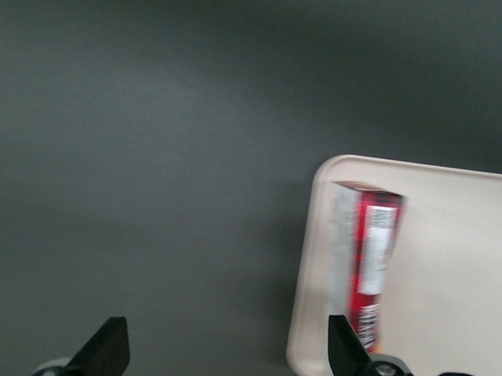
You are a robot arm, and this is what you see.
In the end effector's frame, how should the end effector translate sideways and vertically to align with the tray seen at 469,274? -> Aligning the claw with the tray seen at 469,274 in gripper coordinates takes 26.2 centimetres to the right and 6.0 centimetres down.
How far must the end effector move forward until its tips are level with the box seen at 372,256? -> The approach-axis offset between the TCP and the box seen at 372,256 is 12.6 centimetres.
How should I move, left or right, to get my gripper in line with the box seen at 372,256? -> In this image, the box seen at 372,256 sits on the gripper's right.
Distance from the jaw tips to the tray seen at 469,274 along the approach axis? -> The axial distance from the jaws to the tray seen at 469,274 is 21.5 centimetres.
